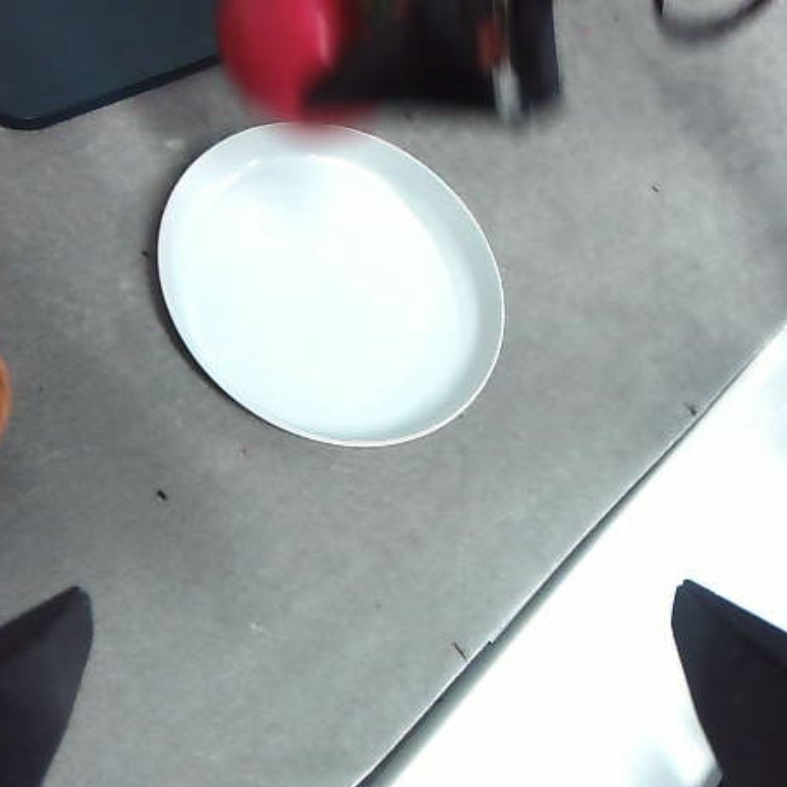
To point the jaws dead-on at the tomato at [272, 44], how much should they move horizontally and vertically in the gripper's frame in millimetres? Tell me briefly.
Slide 42 mm left and 97 mm up.

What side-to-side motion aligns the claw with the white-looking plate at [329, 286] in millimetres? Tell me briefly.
Roughly 31 mm left for the white-looking plate at [329, 286].

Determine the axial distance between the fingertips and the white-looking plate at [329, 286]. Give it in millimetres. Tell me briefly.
Around 315 mm to go.

